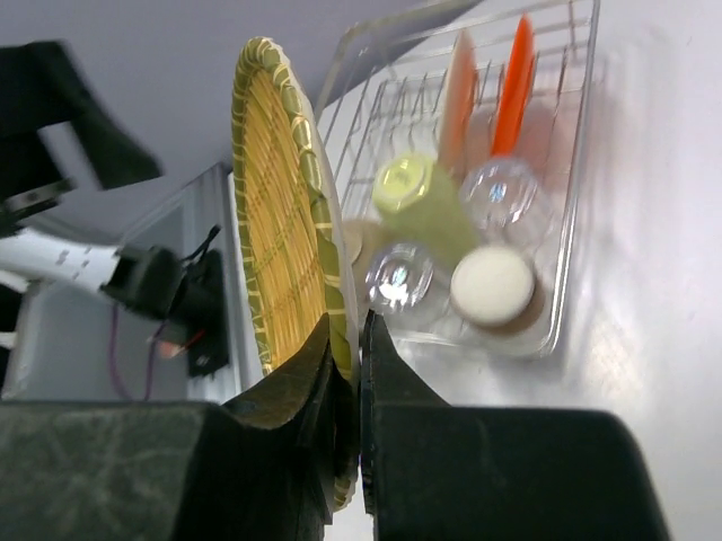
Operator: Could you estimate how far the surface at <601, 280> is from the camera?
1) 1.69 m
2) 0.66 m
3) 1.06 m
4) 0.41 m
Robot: 4
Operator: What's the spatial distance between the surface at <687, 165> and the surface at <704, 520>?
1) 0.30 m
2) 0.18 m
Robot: 1
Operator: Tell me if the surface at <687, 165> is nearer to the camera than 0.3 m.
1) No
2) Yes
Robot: 1
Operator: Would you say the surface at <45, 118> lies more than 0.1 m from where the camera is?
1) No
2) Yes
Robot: 2
